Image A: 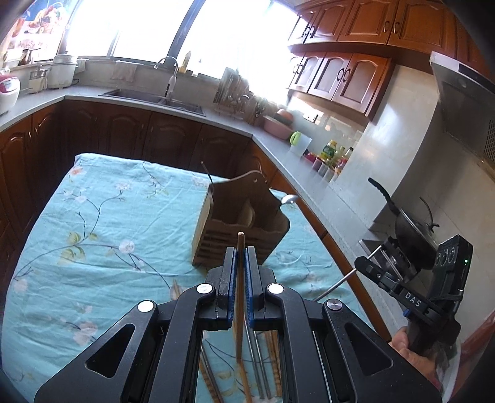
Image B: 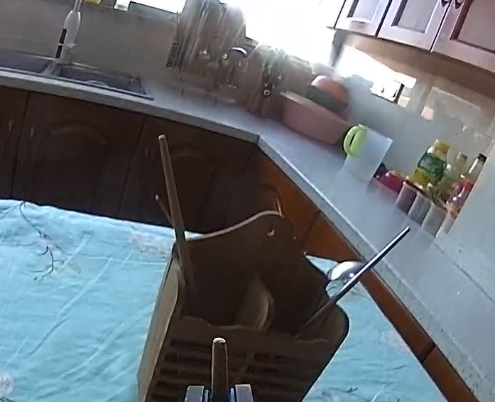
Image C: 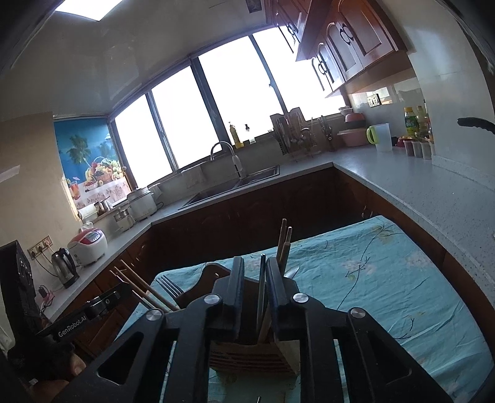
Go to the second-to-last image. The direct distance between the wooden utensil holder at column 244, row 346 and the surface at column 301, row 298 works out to eight centimetres.
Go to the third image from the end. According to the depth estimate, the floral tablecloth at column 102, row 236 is twenty-nine centimetres from the camera.
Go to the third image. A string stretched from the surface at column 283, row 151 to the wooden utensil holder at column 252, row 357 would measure one hundred forty-three centimetres.
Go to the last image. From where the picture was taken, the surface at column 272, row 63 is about one hundred forty-five centimetres away.
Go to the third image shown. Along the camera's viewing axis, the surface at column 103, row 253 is one hundred five centimetres out.
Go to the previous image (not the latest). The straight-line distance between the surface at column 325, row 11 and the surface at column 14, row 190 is one hundred thirty-nine centimetres.
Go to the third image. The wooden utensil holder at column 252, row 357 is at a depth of seventeen centimetres.
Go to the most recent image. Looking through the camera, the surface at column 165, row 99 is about one hundred seventy-one centimetres away.
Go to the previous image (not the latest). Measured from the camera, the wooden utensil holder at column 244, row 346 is thirty-two centimetres away.
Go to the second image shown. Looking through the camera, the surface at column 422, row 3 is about one hundred twenty centimetres away.
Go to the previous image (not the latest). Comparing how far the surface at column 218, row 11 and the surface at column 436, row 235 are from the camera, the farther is the surface at column 218, row 11.
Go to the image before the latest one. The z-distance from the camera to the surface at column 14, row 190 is one hundred twenty-one centimetres.
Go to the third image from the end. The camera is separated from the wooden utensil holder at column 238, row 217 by thirty-four centimetres.
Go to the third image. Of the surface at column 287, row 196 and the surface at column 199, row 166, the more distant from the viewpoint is the surface at column 199, row 166.
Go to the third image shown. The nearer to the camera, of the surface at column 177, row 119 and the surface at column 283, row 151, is the surface at column 283, row 151.
